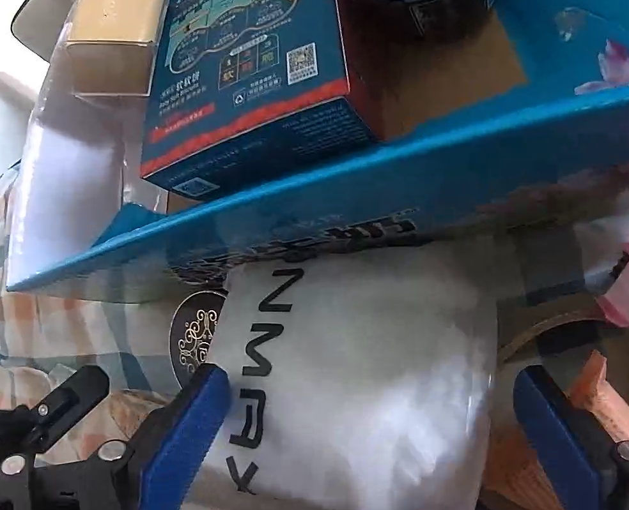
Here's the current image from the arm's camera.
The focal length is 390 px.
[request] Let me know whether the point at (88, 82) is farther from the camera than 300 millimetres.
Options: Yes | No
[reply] No
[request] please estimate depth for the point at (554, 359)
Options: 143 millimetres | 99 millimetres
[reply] 143 millimetres
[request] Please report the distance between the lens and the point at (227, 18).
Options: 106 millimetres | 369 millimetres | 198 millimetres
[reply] 198 millimetres
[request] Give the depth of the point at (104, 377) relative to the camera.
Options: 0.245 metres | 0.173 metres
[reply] 0.173 metres
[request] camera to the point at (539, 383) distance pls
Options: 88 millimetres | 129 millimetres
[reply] 88 millimetres
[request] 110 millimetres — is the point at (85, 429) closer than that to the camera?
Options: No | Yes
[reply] No
